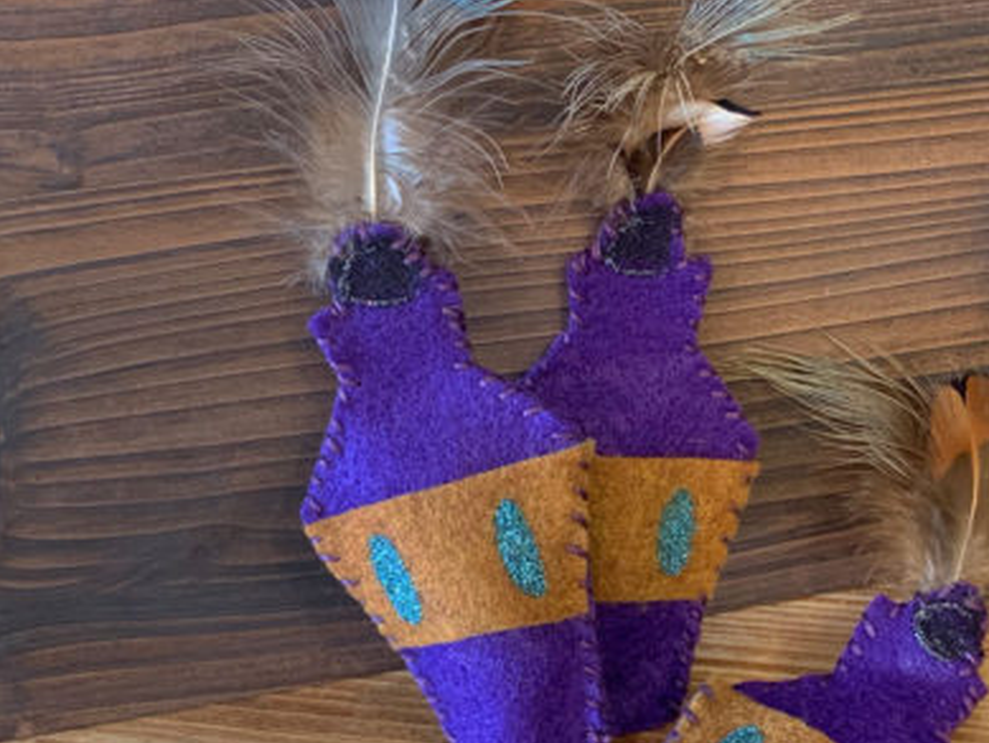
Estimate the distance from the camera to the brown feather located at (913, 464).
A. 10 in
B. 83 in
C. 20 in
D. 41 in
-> C
